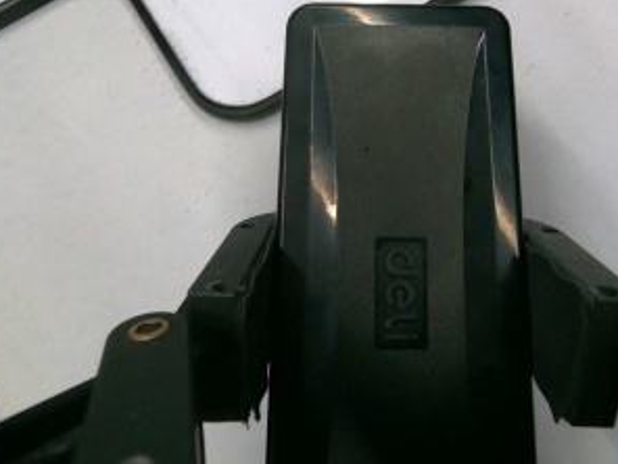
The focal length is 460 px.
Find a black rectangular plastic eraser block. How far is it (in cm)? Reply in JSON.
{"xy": [399, 387], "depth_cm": 7.2}
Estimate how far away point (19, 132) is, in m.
0.146
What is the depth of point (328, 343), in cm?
7.4
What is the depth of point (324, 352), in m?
0.074
